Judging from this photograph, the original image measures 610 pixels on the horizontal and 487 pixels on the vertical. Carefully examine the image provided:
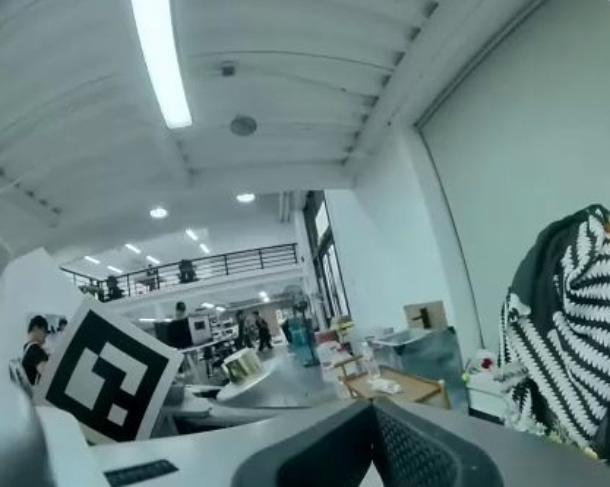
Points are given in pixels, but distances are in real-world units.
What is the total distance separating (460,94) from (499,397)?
2.208 metres

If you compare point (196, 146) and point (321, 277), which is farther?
point (321, 277)

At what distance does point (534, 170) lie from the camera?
81.3 centimetres

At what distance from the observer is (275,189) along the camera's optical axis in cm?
262.0

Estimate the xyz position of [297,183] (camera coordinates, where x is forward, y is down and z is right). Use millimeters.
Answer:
(2667, -698, -97)

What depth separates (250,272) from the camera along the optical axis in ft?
18.890

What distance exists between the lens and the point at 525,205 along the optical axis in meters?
0.882

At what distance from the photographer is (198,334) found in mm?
3257

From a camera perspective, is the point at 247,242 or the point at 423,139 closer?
the point at 423,139

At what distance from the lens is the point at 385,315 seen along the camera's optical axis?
7.472 ft

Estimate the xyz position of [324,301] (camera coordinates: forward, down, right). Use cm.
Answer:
(513.9, 137.5, 41.7)

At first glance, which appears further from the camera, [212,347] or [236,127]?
[212,347]

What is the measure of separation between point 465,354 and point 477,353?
0.088 m

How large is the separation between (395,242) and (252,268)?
4503mm

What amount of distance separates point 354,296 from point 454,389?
7.065 ft

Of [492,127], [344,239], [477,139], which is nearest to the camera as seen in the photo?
[492,127]

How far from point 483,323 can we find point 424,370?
59.9 centimetres

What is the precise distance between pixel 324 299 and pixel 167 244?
4506 mm

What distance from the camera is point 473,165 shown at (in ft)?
4.132

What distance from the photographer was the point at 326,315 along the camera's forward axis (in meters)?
5.057

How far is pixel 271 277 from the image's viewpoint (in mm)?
5778

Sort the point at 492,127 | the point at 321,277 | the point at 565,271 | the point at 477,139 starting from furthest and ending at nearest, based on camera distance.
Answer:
the point at 321,277 > the point at 477,139 > the point at 492,127 > the point at 565,271

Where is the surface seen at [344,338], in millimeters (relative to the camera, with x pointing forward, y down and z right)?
(3088, 1423, 549)
